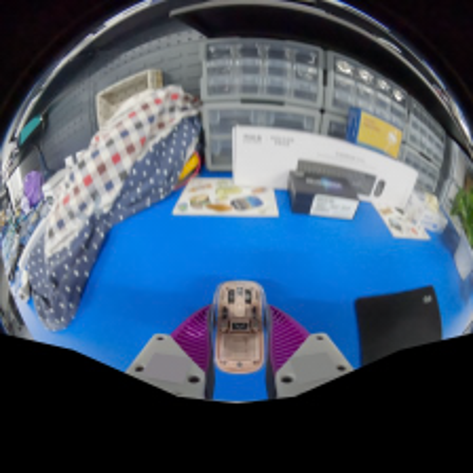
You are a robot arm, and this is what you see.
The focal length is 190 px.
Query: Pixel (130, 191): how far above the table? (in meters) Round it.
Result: 0.06 m
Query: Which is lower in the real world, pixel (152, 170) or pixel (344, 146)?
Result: pixel (152, 170)
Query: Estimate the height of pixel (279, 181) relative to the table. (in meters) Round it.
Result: 0.02 m
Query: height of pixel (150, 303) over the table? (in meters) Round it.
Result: 0.00 m
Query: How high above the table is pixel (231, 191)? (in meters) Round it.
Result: 0.00 m
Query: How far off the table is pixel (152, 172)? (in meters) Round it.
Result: 0.08 m
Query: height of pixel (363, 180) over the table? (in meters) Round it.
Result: 0.06 m
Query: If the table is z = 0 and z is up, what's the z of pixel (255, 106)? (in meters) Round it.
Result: 0.19 m
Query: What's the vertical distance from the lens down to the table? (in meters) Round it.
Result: 0.22 m
